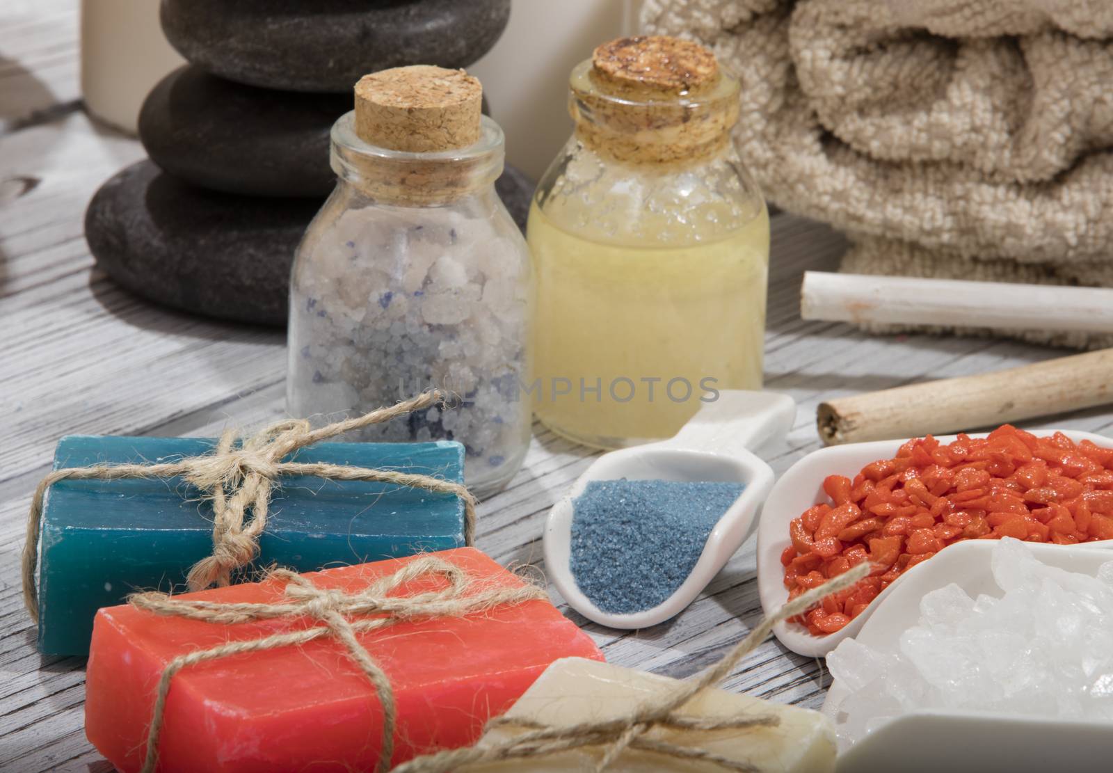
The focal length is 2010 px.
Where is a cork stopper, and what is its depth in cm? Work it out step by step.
Position in the image: (654, 100)
Edge pixels: (571, 94), (738, 109)
Apparent size = √((738 - 571)² + (109 - 94)²) = 168 px
Physical size ≈ 3.4 cm
Depth = focal length × physical size / apparent size = 2010 × 3.4 / 168 = 40.7 cm
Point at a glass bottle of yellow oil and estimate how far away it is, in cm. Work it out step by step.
Position in the image: (647, 248)
Edge pixels: (627, 444), (663, 37)
Apparent size = √((663 - 627)² + (444 - 37)²) = 409 px
Physical size ≈ 8.6 cm
Depth = focal length × physical size / apparent size = 2010 × 8.6 / 409 = 42.3 cm
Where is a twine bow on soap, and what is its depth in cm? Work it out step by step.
Position in the image: (247, 487)
Edge pixels: (27, 537), (465, 487)
Apparent size = √((465 - 27)² + (537 - 487)²) = 441 px
Physical size ≈ 7.9 cm
Depth = focal length × physical size / apparent size = 2010 × 7.9 / 441 = 36.0 cm
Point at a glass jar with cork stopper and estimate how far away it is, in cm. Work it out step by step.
Position in the image: (417, 276)
Edge pixels: (401, 69), (478, 493)
Apparent size = √((478 - 401)² + (493 - 69)²) = 431 px
Physical size ≈ 8.4 cm
Depth = focal length × physical size / apparent size = 2010 × 8.4 / 431 = 39.2 cm
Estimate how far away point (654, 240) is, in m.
0.414
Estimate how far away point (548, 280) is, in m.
0.427
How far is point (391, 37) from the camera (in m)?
0.446
